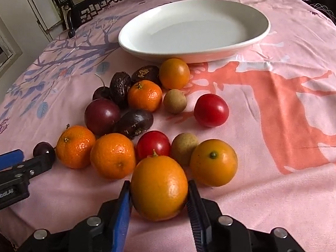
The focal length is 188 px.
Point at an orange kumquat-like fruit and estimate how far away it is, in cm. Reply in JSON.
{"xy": [158, 186], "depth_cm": 10.0}
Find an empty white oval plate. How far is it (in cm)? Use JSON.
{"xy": [254, 16], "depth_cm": 24.7}
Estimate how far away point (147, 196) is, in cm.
9.9
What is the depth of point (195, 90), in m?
0.206
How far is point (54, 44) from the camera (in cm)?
51.1
